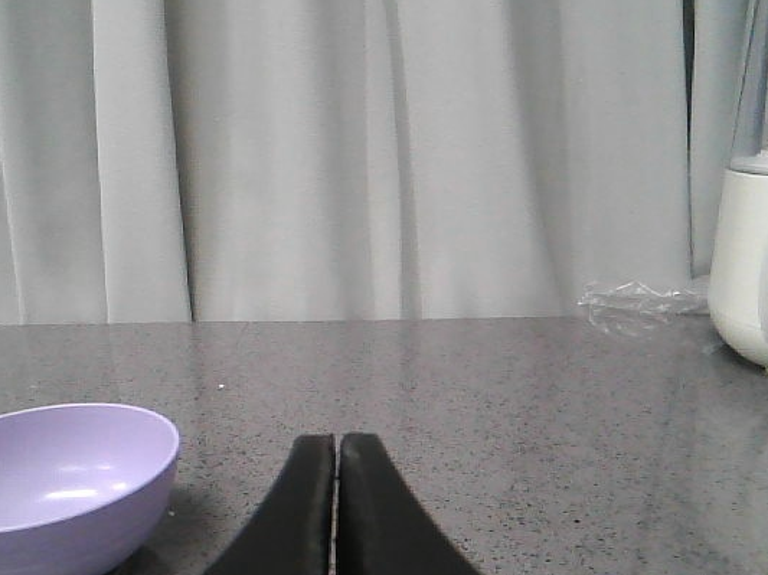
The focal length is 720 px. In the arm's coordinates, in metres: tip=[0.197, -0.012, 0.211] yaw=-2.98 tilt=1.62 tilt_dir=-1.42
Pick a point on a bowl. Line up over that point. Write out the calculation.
Bowl: pixel (30, 497)
Where the gripper would land: below the image
Error right in the image ≈ -0.168 m
Error up in the image ≈ 0.234 m
Image right, in the arm's axes = (cos(yaw), sin(yaw)) = (cos(-2.98), sin(-2.98)) = (-0.987, -0.161)
Image up, in the arm's axes = (-sin(yaw), cos(yaw)) = (0.161, -0.987)
Move = error right × image right + error up × image up = -0.168 × (-0.987, -0.161) + 0.234 × (0.161, -0.987) = (0.203, -0.204) m
New position = tip + move = (0.197, -0.012) + (0.203, -0.204) = (0.400, -0.216) m
Distance to move = √(0.203² + (-0.204)²) = 0.288 m
Already lined up (within 0.02 m)? 0.288 ≥ 0.02, so no
